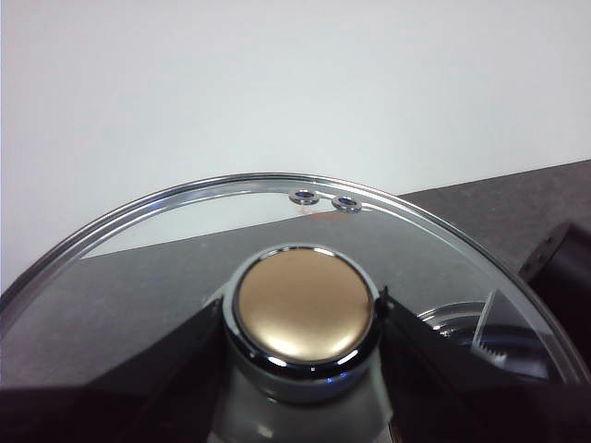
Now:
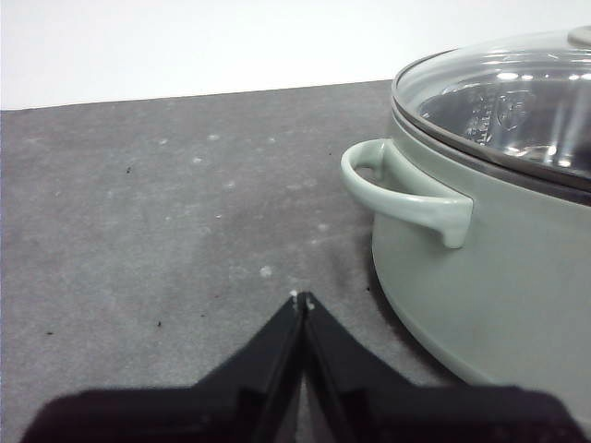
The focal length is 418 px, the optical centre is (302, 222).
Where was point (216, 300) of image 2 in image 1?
out of view
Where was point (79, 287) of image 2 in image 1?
out of view
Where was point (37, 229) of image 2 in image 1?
hidden
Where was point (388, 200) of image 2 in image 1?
out of view
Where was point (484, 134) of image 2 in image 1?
hidden
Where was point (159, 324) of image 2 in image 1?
out of view
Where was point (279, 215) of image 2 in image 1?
hidden
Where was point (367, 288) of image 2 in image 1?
out of view
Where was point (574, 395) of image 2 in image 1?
out of view
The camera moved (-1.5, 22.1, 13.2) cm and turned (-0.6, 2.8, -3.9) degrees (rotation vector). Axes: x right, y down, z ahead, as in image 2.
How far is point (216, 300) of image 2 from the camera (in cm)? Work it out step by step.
In image 1: out of view, so can't triangulate
Depth ≈ 30.5 cm
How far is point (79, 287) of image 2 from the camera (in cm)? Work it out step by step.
In image 1: out of view, so can't triangulate
Depth ≈ 32.2 cm
